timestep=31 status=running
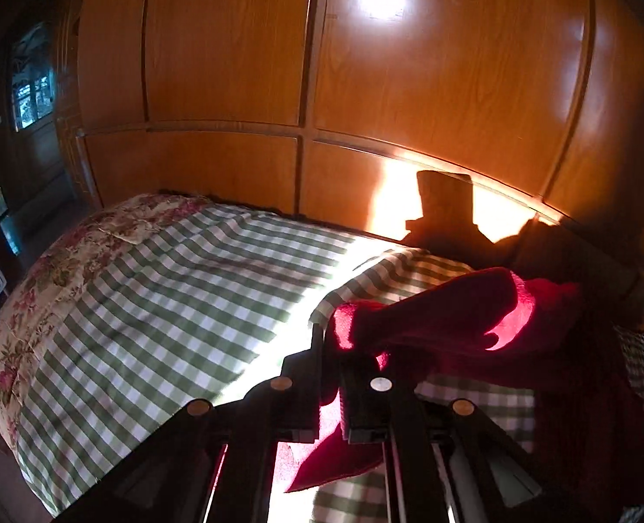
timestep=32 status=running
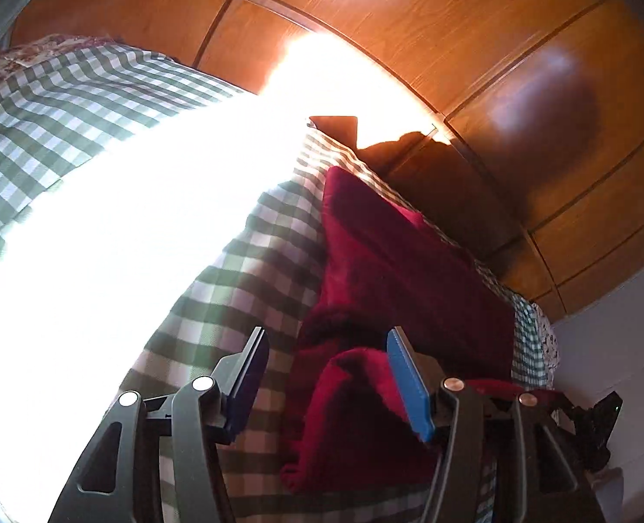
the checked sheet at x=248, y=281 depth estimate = 200 millimetres
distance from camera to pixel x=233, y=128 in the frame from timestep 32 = 291 millimetres
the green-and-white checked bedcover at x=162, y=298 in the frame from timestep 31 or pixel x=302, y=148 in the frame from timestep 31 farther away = pixel x=302, y=148 in the frame from timestep 31
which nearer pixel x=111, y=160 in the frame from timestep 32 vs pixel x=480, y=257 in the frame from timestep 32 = pixel x=111, y=160 in the frame from timestep 32
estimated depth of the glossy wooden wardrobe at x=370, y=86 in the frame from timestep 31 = 289 millimetres
